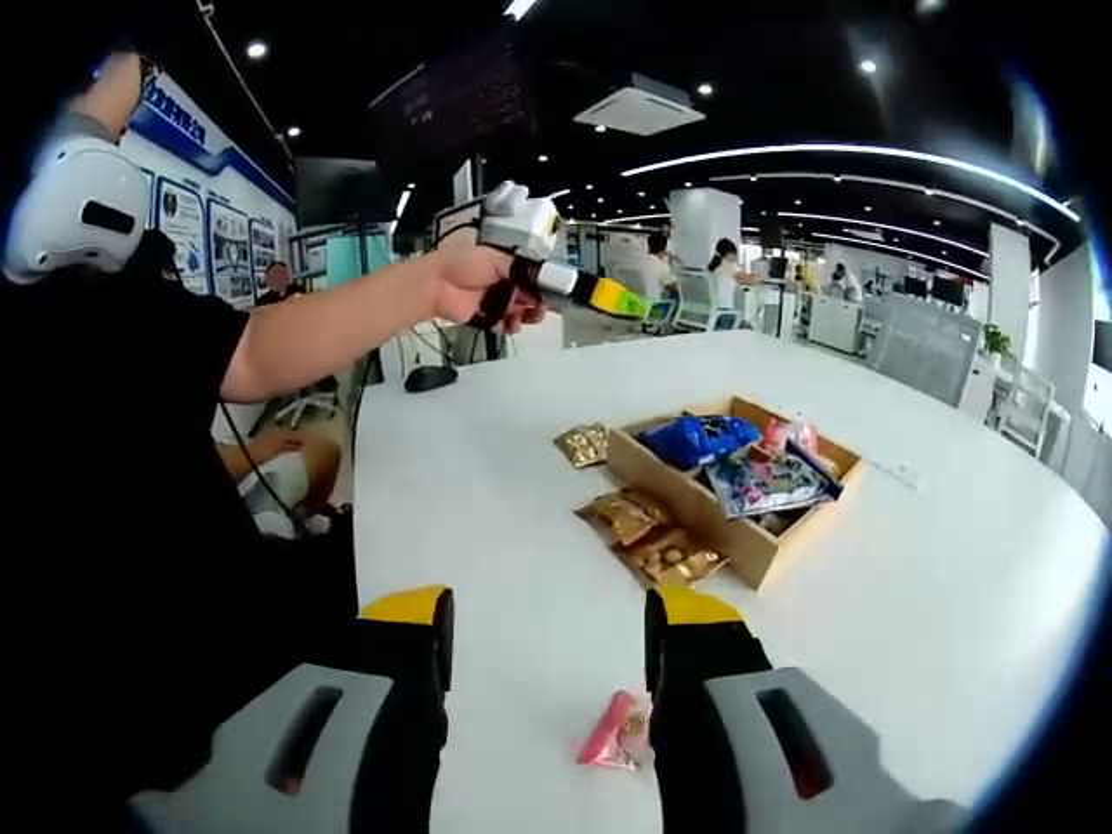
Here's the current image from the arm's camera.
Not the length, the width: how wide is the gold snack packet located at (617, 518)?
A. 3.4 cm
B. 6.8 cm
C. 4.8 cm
A

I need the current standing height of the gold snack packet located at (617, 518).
1.7 cm

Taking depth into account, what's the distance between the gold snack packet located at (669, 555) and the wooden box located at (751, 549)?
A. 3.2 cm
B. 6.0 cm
B

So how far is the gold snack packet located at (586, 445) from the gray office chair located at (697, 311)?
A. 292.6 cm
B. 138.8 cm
A

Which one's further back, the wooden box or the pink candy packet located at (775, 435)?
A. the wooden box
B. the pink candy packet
B

